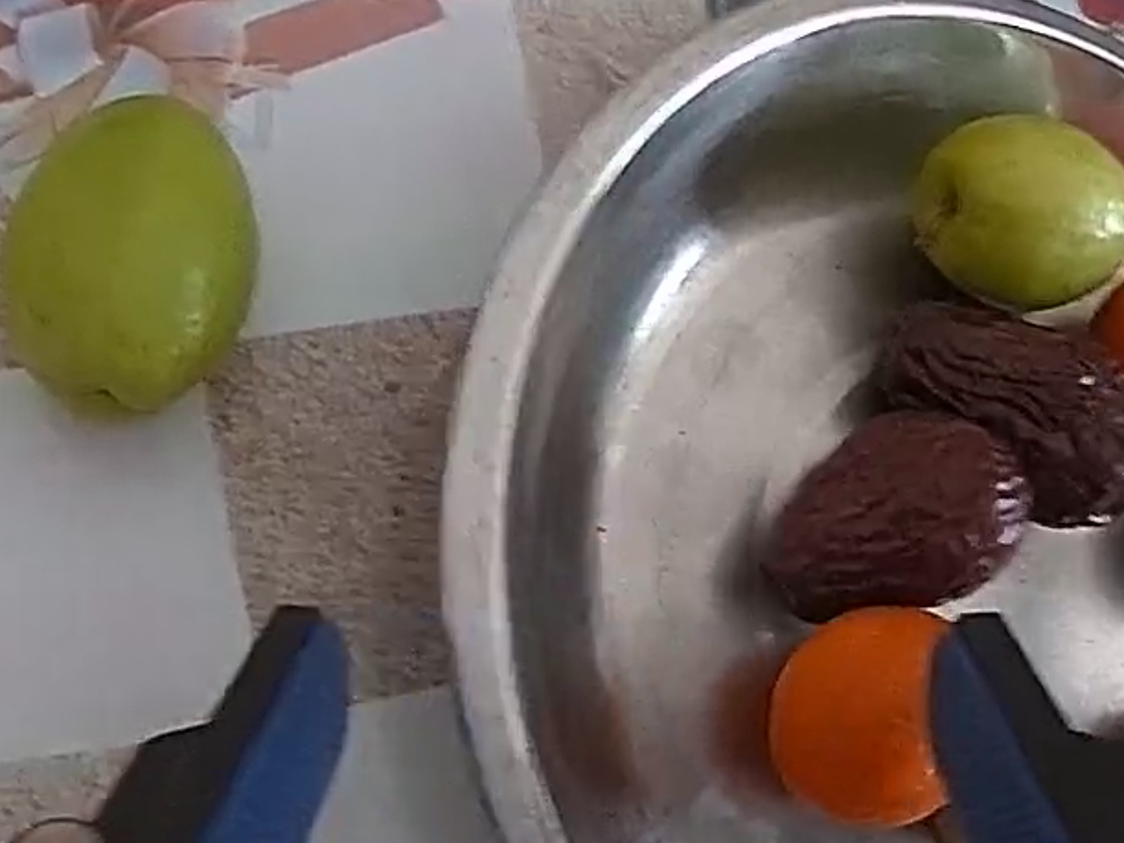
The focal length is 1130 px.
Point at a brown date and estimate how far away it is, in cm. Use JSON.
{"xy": [907, 514], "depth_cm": 16.9}
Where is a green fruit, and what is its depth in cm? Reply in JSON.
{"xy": [131, 240], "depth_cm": 13.9}
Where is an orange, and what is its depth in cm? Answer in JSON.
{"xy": [858, 681], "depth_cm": 15.3}
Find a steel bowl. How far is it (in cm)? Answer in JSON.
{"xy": [694, 299], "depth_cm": 19.9}
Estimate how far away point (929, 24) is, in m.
0.207
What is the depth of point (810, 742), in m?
0.154
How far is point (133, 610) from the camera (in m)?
0.152
